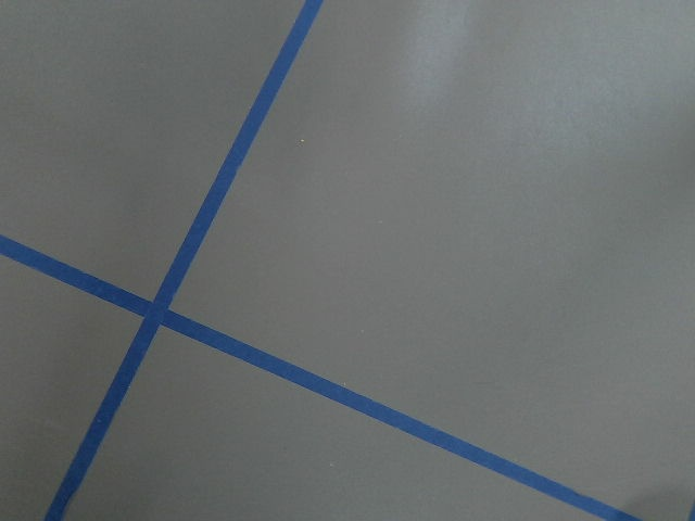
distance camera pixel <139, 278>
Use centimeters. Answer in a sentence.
The distance from the camera to pixel <139, 278> is 30.5 cm.

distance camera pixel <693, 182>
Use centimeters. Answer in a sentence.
The distance from the camera to pixel <693, 182> is 36.9 cm.

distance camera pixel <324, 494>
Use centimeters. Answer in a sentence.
The distance from the camera to pixel <324, 494> is 32.0 cm.

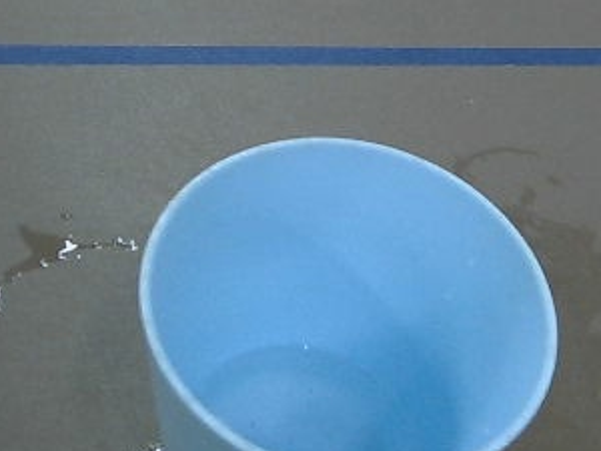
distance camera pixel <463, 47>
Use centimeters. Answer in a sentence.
The distance from the camera to pixel <463, 47> is 35.8 cm.

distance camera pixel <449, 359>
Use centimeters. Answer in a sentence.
The distance from the camera to pixel <449, 359> is 20.7 cm.

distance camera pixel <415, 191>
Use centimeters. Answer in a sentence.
The distance from the camera to pixel <415, 191> is 19.6 cm.

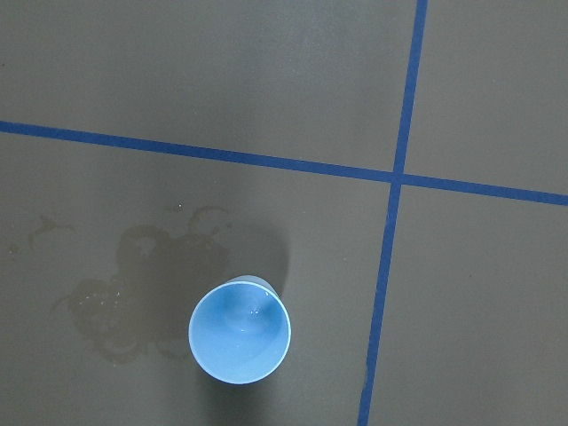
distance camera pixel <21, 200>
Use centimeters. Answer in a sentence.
The distance from the camera to pixel <21, 200> is 38.2 cm.

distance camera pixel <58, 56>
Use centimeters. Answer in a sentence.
The distance from the camera to pixel <58, 56> is 37.9 cm.

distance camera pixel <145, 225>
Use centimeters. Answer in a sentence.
The distance from the camera to pixel <145, 225> is 38.5 cm.

